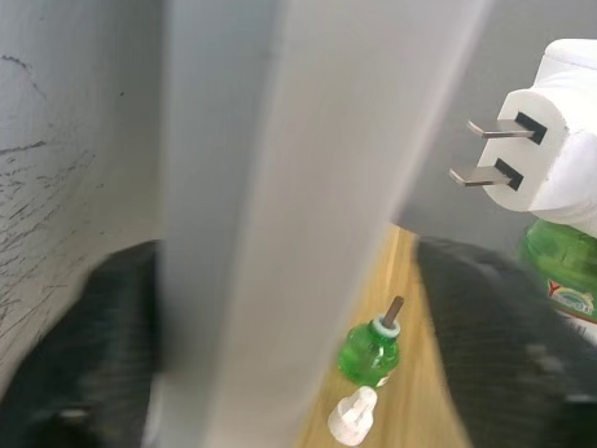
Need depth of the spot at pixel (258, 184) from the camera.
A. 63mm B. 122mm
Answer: A.
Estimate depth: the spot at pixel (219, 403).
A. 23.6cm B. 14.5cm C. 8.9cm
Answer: C.
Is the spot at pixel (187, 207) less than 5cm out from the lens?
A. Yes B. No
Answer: B.
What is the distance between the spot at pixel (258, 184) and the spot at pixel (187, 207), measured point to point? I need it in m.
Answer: 0.011m
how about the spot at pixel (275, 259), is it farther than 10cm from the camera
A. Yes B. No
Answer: B.
